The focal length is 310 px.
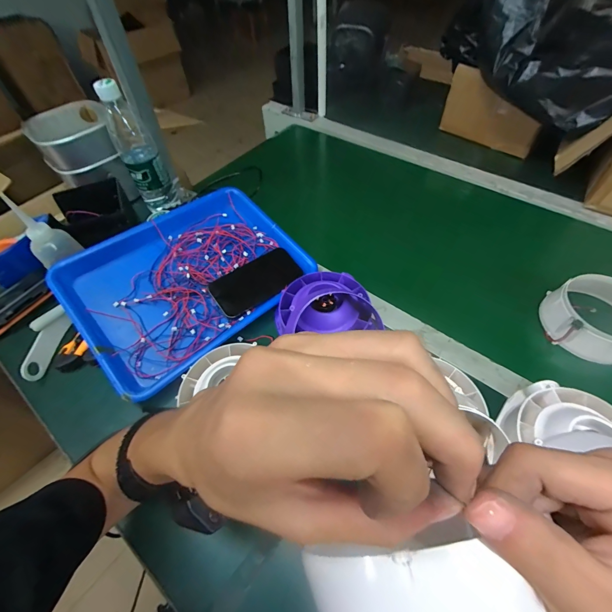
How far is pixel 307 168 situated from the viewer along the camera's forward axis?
987 millimetres

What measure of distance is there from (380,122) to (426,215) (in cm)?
36.1

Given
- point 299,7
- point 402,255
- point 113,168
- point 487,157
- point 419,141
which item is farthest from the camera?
point 402,255

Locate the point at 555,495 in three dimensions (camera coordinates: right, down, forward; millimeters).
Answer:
(96, 73, 121)

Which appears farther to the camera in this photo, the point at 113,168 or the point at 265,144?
the point at 265,144

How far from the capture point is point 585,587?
103mm

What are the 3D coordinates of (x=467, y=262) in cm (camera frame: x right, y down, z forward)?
(58.9, -15.8, 114.4)

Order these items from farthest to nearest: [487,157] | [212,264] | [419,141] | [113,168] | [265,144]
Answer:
1. [419,141]
2. [265,144]
3. [487,157]
4. [113,168]
5. [212,264]

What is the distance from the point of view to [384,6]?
827 millimetres

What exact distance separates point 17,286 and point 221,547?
51.1 cm

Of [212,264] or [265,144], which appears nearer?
[212,264]

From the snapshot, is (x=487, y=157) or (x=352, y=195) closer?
(x=487, y=157)

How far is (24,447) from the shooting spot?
36.63 inches

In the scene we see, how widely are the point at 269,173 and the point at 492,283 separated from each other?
854 millimetres

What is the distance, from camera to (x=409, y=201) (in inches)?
44.28

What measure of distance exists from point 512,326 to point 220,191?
105.8 cm

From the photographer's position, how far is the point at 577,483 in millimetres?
117

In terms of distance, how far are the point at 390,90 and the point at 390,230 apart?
1.451 feet

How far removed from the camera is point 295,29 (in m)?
0.722

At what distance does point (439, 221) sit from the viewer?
3.712ft

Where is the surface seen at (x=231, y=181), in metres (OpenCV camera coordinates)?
(-0.146, -0.245, 0.616)

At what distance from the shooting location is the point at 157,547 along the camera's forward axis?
12.59 inches

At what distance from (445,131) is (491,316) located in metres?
0.673
